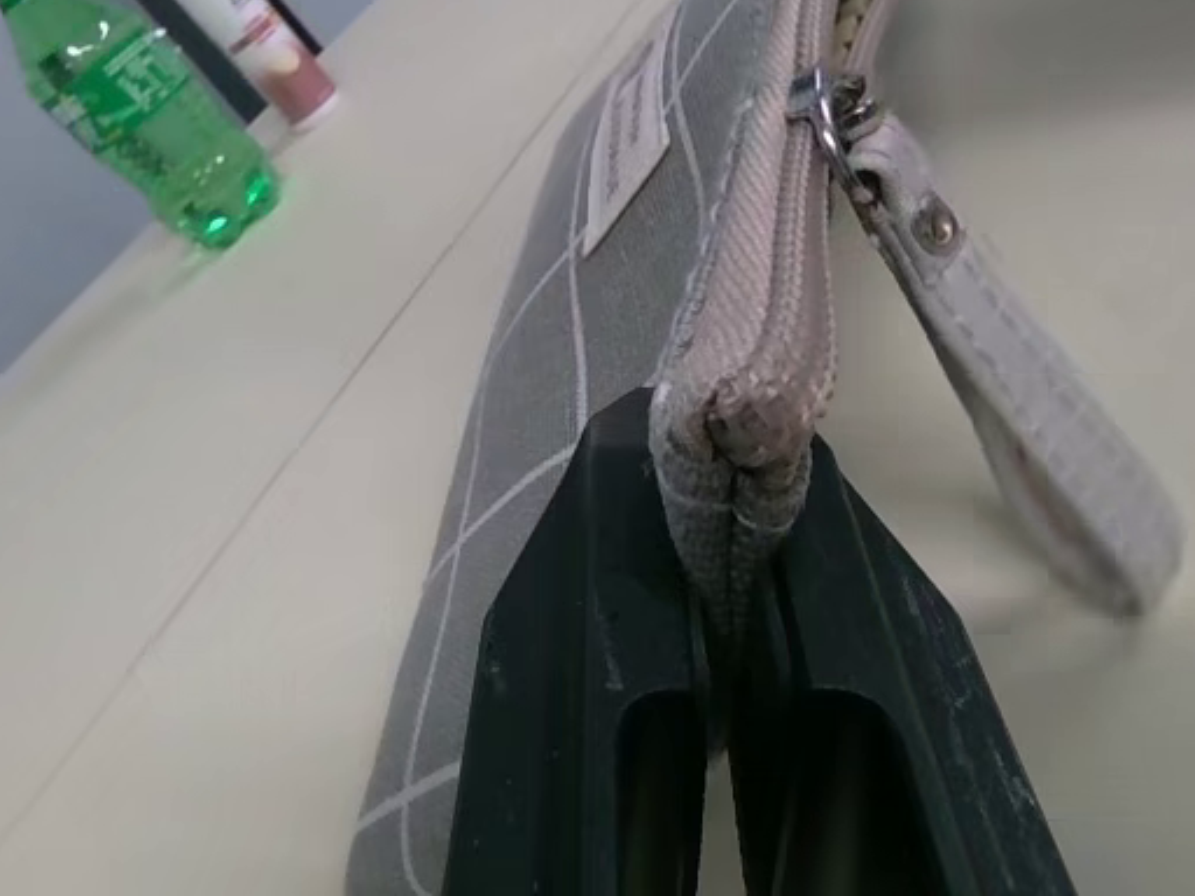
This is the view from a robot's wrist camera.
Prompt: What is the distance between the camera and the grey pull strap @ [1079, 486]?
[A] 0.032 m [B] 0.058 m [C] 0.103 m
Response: [C]

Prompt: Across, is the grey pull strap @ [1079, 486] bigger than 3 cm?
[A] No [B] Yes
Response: [A]

